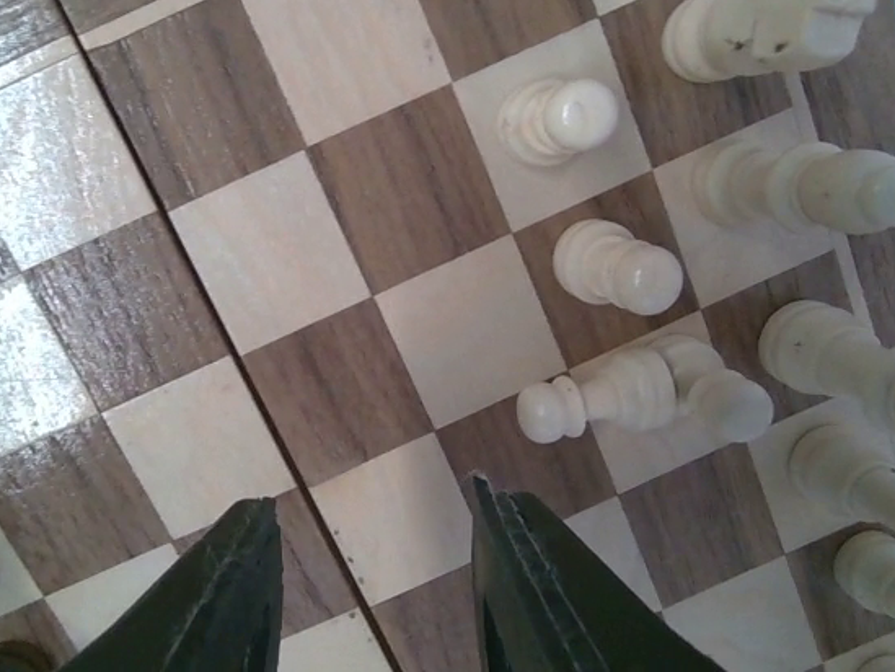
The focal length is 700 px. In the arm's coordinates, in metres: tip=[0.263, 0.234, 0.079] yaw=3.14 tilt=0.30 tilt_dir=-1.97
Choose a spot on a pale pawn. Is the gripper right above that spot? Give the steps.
Pale pawn: at (559, 116)
Where the gripper would land: (368, 419)
Error right in the image ≈ 0.029 m
Error up in the image ≈ 0.056 m
Image right, in the arm's axes = (cos(yaw), sin(yaw)) = (cos(3.14), sin(3.14)) = (-1.000, 0.002)
Image up, in the arm's axes = (-sin(yaw), cos(yaw)) = (-0.002, -1.000)
Move = error right × image right + error up × image up = 0.029 × (-1.000, 0.002) + 0.056 × (-0.002, -1.000) = (-0.029, -0.056) m
Target = tip + move = (0.263, 0.234) + (-0.029, -0.056) = (0.234, 0.178) m
Length of the move = √((-0.029)² + (-0.056)²) = 0.063 m
Lined up (within 0.02 m)? 0.063 ≥ 0.02, so no
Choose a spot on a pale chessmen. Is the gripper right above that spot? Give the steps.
Pale chessmen: at (775, 23)
Where the gripper would land: (368, 419)
Error right in the image ≈ 0.060 m
Error up in the image ≈ 0.069 m
Image right, in the arm's axes = (cos(yaw), sin(yaw)) = (cos(3.14), sin(3.14)) = (-1.000, 0.002)
Image up, in the arm's axes = (-sin(yaw), cos(yaw)) = (-0.002, -1.000)
Move = error right × image right + error up × image up = 0.060 × (-1.000, 0.002) + 0.069 × (-0.002, -1.000) = (-0.060, -0.069) m
Target = tip + move = (0.263, 0.234) + (-0.060, -0.069) = (0.203, 0.165) m
Length of the move = √((-0.060)² + (-0.069)²) = 0.091 m
Lined up (within 0.02 m)? 0.091 ≥ 0.02, so no
